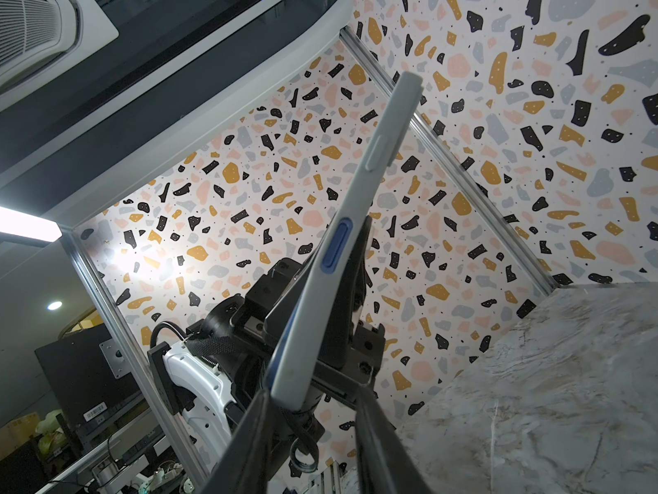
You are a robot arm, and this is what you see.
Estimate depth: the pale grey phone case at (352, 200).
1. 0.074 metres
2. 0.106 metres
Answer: 2.
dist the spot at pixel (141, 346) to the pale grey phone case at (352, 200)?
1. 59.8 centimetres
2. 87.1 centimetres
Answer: 2.
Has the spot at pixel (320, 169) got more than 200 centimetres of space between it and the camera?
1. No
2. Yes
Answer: 1.
